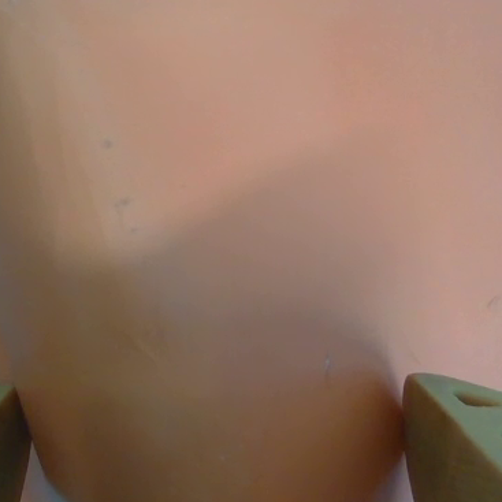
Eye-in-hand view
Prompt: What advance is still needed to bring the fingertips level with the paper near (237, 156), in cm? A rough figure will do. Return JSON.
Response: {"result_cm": 1}

